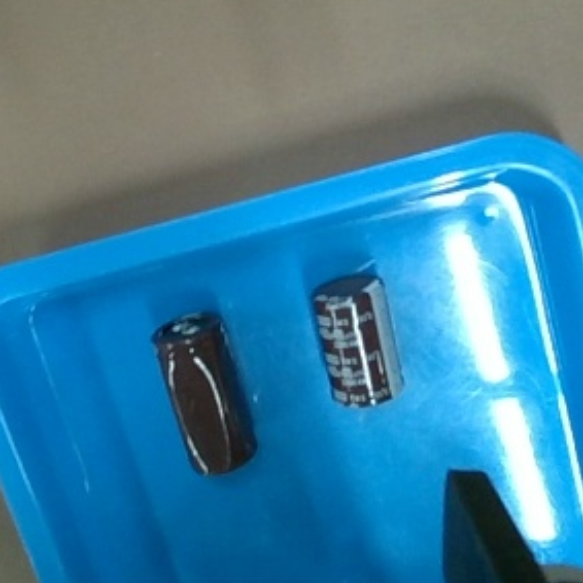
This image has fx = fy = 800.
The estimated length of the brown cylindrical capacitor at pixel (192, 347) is 65 millimeters.
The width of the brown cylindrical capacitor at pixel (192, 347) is 28 millimeters.
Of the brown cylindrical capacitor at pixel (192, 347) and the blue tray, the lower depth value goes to the brown cylindrical capacitor.
